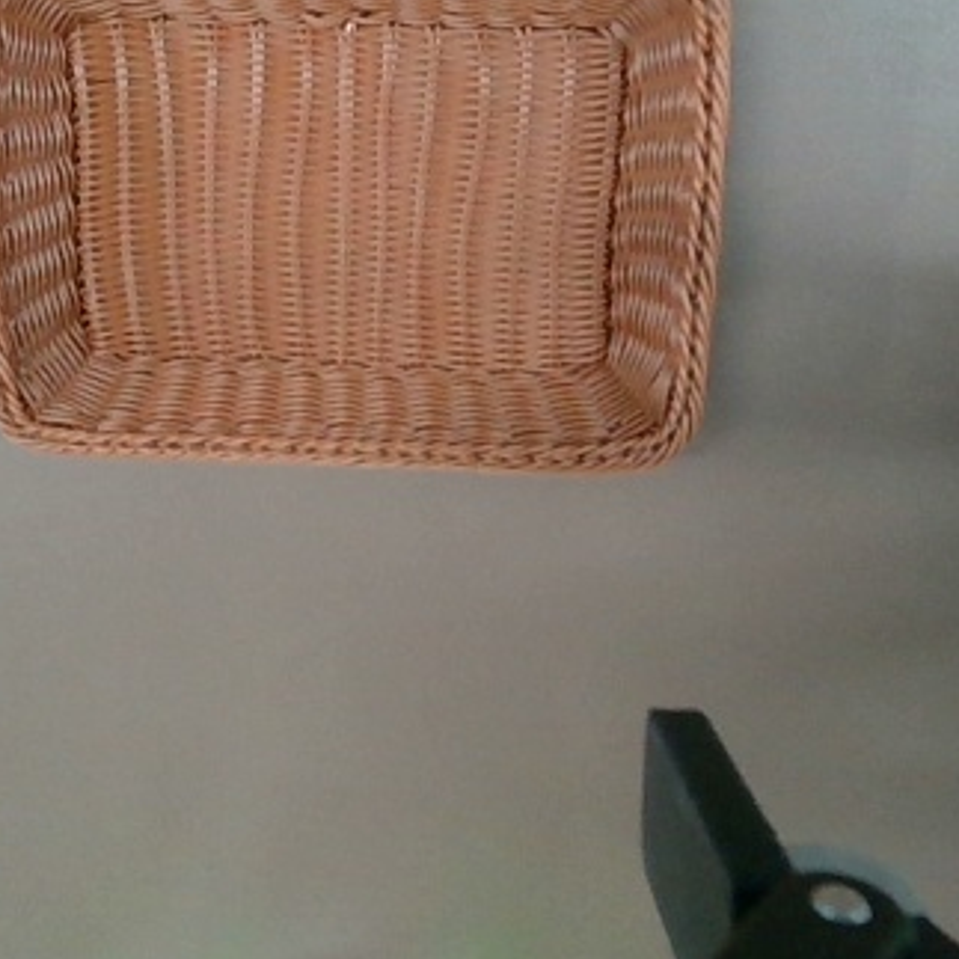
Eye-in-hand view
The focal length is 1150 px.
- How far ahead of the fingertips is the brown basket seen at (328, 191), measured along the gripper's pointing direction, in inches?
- 16.8 in
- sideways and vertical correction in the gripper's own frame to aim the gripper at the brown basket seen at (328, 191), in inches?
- left by 0.7 in, up by 3.9 in
